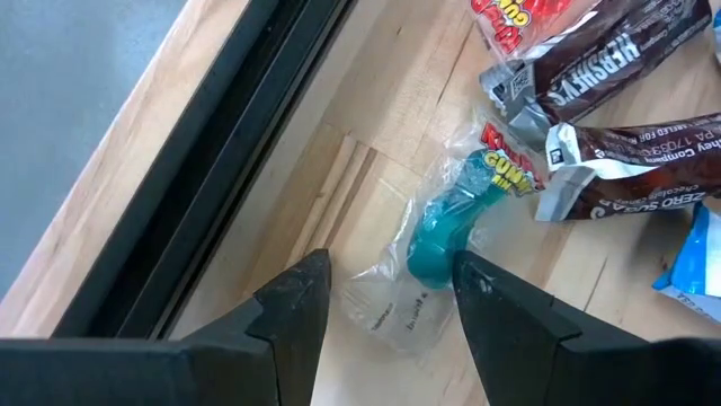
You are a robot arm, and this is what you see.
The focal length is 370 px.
- If only the right half of the picture were blacked out, would the dark brown candy bar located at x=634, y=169 be mostly blacked out too? Format: JSON
- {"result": "yes"}
- Is the teal candy located at x=452, y=212's center x pixel coordinate greater than the dark brown candy bar's? Format: JSON
- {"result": "no"}
